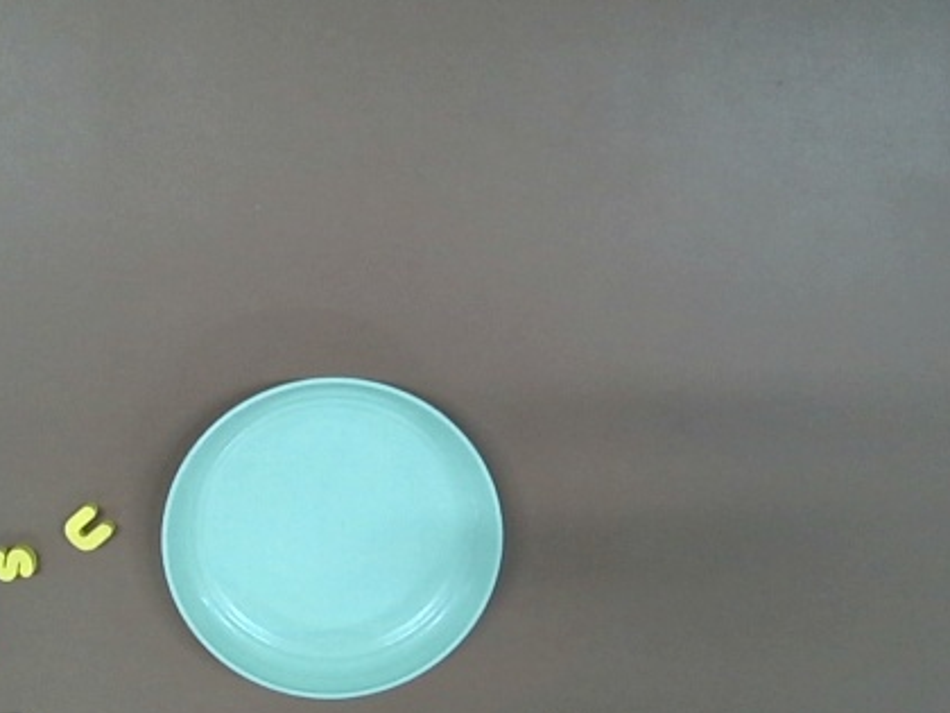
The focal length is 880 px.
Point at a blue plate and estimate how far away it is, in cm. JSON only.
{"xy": [333, 514], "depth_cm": 52.7}
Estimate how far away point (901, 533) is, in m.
0.54
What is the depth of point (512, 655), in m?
0.56
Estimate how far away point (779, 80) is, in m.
0.48
